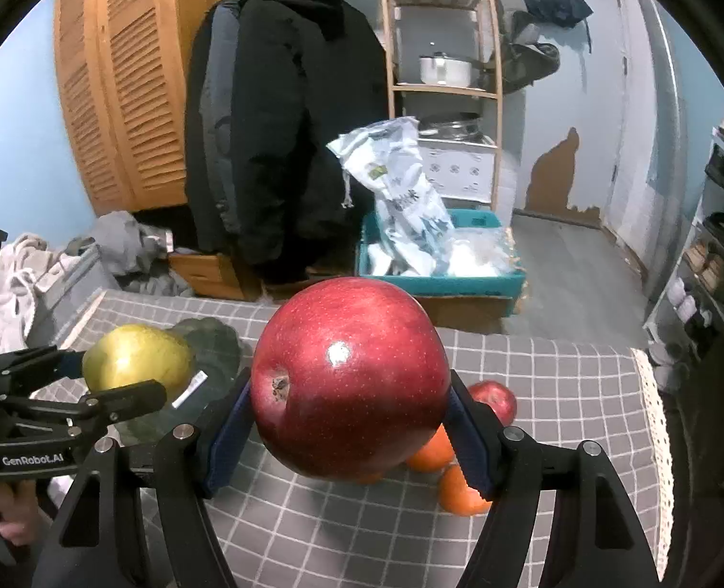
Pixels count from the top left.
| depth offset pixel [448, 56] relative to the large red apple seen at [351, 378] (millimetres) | 486 |
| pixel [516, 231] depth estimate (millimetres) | 1370 |
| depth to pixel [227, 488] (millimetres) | 250 |
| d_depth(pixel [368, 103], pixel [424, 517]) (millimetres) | 393 |
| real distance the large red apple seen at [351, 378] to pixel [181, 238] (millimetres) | 1196 |
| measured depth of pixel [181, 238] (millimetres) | 1008 |
